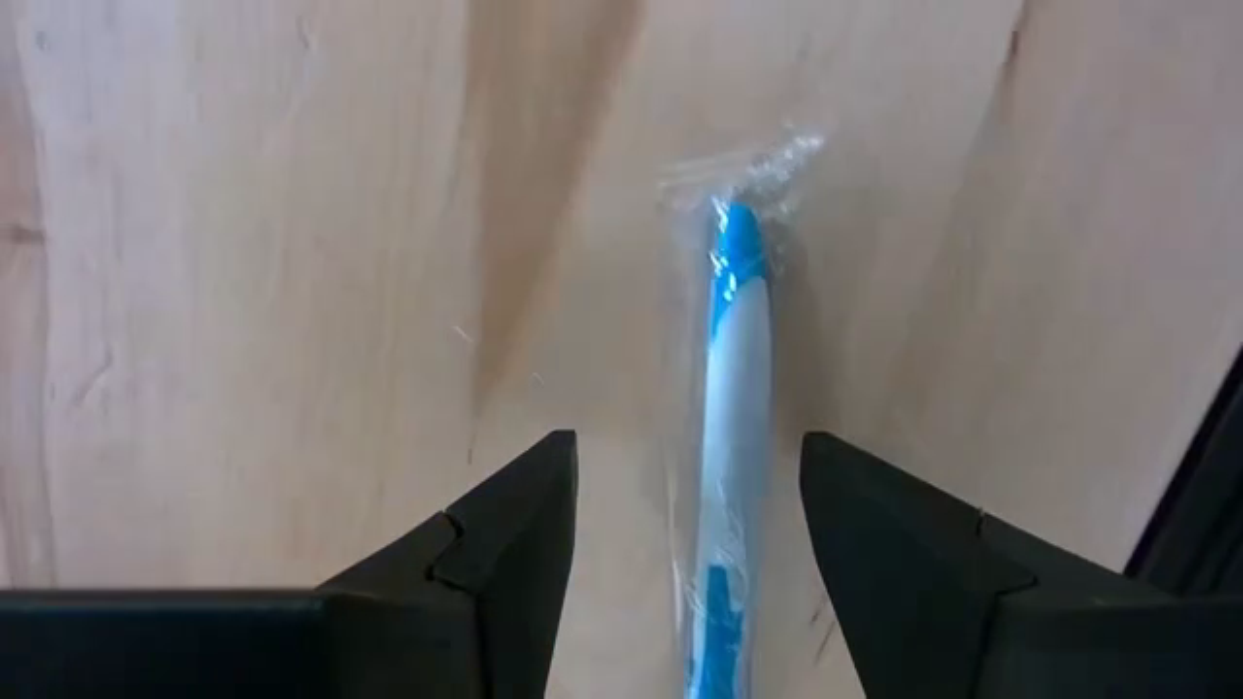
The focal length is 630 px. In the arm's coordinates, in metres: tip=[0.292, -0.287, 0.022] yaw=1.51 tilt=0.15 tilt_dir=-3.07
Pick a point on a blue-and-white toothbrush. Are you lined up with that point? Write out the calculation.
Blue-and-white toothbrush: pixel (735, 389)
Spot straight below the gripper: (680, 446)
Error right in the picture ~ 0.008 m
Error up in the picture ~ 0.014 m
Picture right, in the arm's axes = (cos(yaw), sin(yaw)) = (cos(1.51), sin(1.51)) = (0.061, 0.998)
Picture up, in the arm's axes = (-sin(yaw), cos(yaw)) = (-0.998, 0.061)
Move = error right * picture right + error up * picture up = 0.008 * (0.061, 0.998) + 0.014 * (-0.998, 0.061) = (-0.013, 0.009) m
Goal = tip + move = (0.292, -0.287) + (-0.013, 0.009) = (0.279, -0.278) m
Distance to move = sqrt((-0.013)**2 + 0.009**2) = 0.016 m
Lined up (within 0.02 m)? 0.016 < 0.02, so yes
